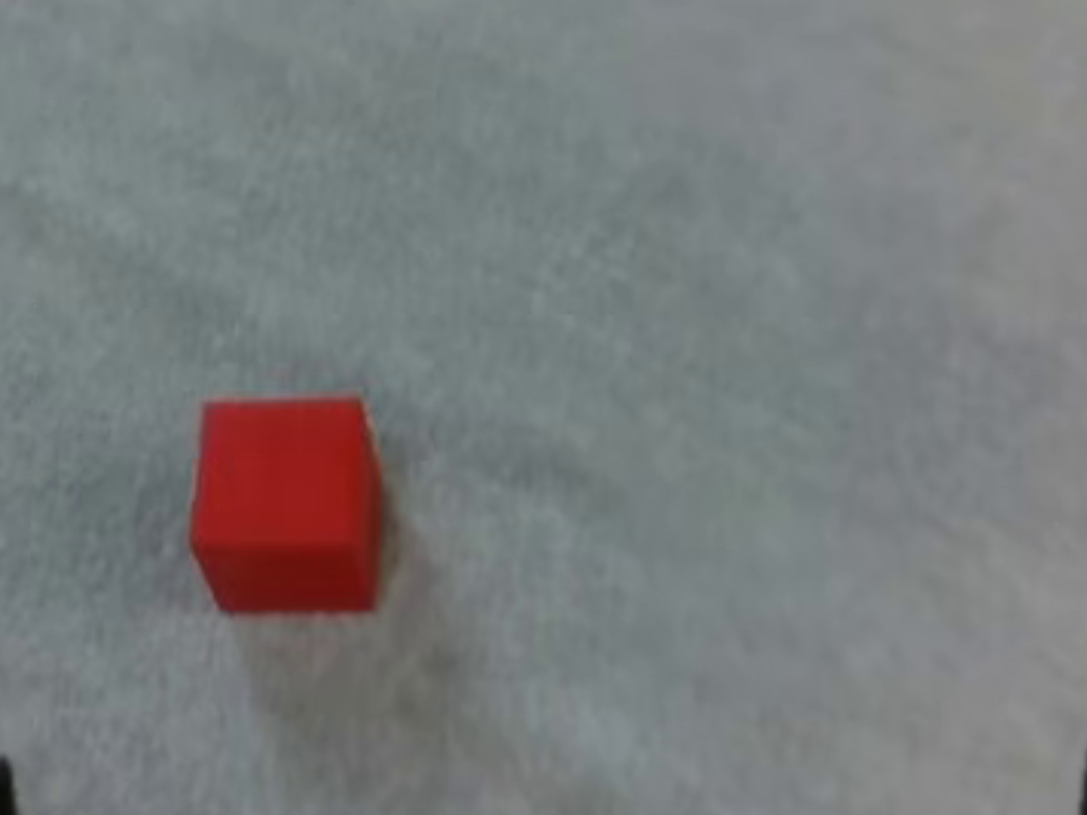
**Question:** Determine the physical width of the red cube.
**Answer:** Approximately 5cm

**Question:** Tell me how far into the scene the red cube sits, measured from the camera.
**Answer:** Approximately 44cm

